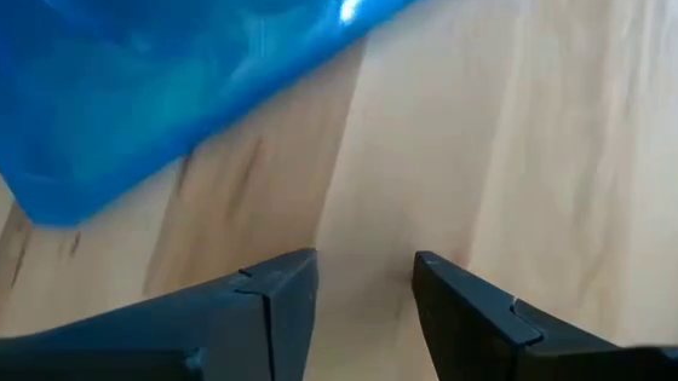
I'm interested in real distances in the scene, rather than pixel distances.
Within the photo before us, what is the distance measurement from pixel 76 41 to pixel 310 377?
0.100m

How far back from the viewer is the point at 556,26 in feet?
0.357

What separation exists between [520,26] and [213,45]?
3.25 inches

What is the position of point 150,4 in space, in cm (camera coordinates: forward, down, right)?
(9.5, -4.6, -4.7)

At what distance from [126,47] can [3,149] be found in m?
0.039

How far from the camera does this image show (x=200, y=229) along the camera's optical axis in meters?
0.096

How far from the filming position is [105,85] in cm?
9.4

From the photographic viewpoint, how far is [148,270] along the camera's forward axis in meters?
0.095

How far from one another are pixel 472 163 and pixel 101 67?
0.098m

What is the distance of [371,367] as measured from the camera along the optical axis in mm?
92

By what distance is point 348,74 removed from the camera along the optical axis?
0.334 ft

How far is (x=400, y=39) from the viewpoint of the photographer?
0.104 m

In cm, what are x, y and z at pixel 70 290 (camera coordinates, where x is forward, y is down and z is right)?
(9.2, 2.4, -6.5)

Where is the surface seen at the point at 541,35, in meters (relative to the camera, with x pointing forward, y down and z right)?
(0.109, -0.043, 0.056)

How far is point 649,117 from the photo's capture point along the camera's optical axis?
10.5cm

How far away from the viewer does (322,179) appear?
99mm

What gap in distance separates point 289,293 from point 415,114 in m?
0.058
